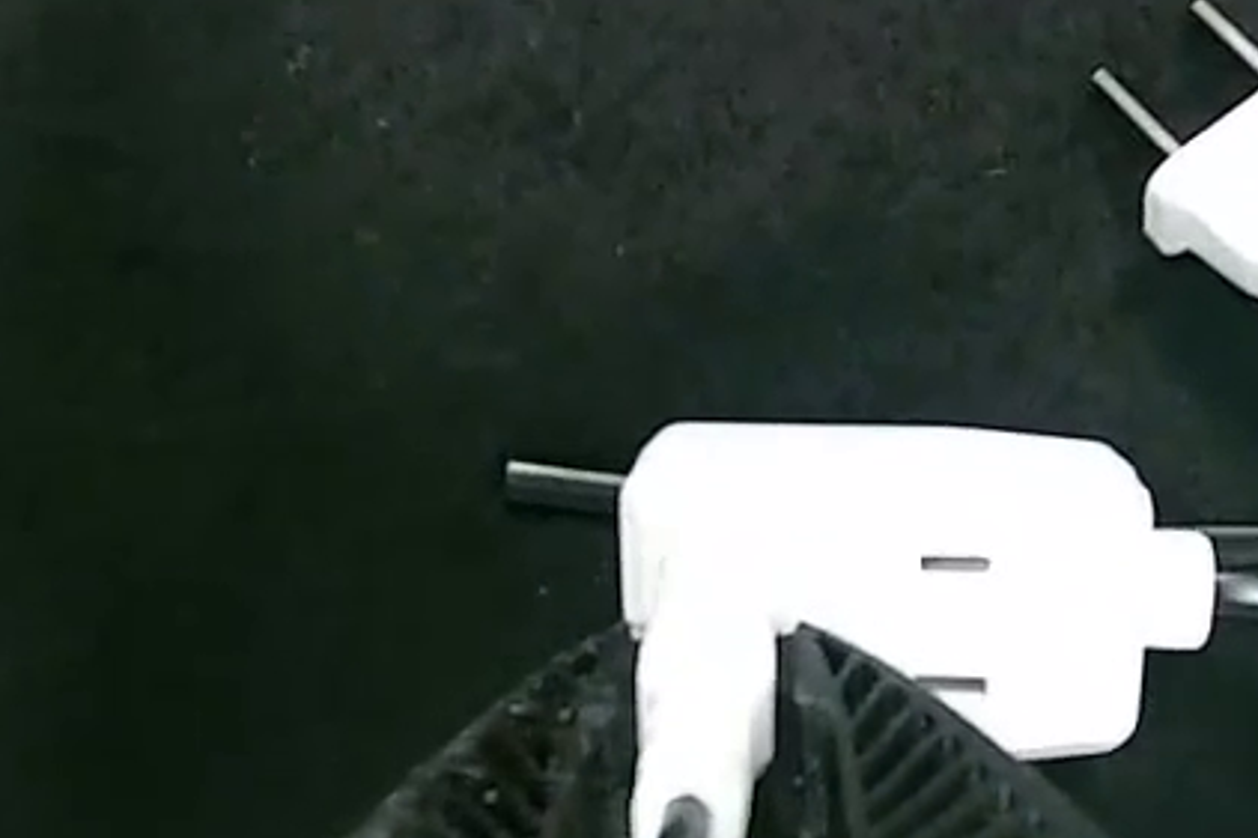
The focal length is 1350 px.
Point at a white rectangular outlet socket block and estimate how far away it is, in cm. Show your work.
Pixel: (901, 597)
Endpoints: (623, 556), (1211, 614)
Apparent size = √((1211 - 623)² + (614 - 556)²) = 591 px
Real size ≈ 5.5 cm
Depth = focal length · real size / apparent size = 1350 · 5.5 / 591 = 12.6 cm
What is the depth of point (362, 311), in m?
0.137
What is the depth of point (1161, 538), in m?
0.127
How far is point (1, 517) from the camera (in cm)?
13.6
